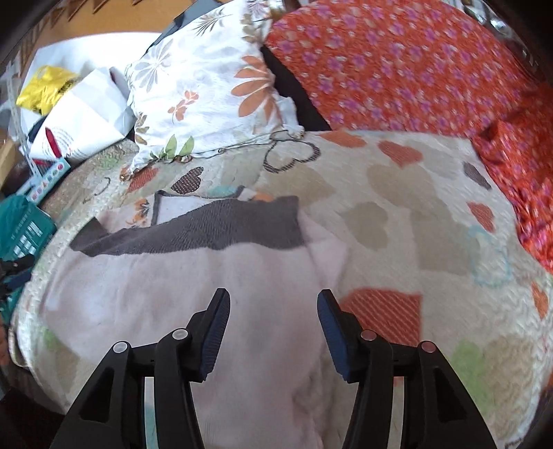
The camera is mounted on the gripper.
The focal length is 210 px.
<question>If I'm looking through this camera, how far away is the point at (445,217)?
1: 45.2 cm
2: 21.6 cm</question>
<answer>2</answer>
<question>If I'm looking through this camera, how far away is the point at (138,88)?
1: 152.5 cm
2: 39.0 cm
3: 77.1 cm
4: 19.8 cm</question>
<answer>2</answer>
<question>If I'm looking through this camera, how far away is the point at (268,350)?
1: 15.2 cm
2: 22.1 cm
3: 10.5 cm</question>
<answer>1</answer>
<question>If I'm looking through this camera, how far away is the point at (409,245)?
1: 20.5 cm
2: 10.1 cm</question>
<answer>1</answer>
